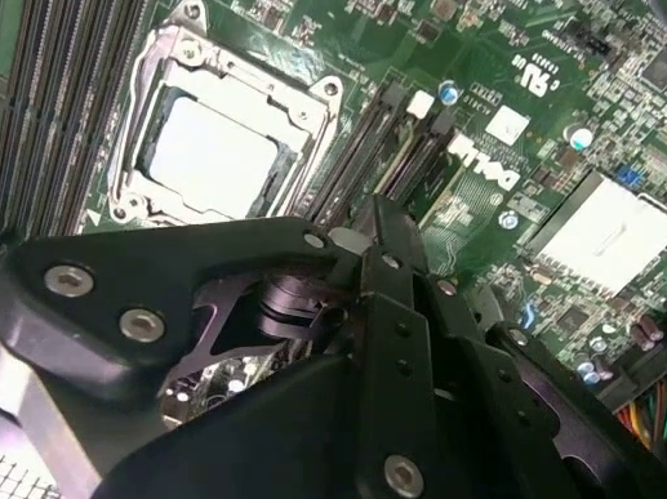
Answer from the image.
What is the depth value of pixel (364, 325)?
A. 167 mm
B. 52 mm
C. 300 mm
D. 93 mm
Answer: D. 93 mm
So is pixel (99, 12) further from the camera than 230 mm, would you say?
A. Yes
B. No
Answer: B. No
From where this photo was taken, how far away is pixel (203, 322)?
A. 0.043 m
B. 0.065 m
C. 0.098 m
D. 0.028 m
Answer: C. 0.098 m
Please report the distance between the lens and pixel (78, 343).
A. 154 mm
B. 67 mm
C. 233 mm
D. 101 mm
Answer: B. 67 mm
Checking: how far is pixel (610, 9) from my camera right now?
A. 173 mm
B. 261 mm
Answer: A. 173 mm
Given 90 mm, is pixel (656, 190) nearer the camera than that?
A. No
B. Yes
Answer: A. No
